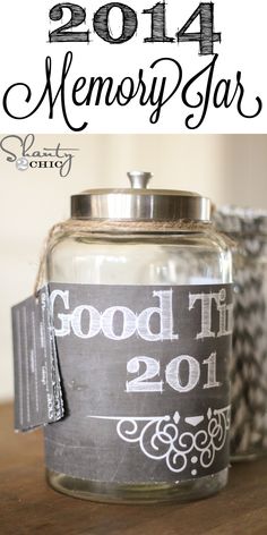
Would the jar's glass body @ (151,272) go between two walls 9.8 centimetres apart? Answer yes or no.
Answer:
no
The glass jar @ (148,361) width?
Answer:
13 centimetres
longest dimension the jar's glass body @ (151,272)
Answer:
21 centimetres
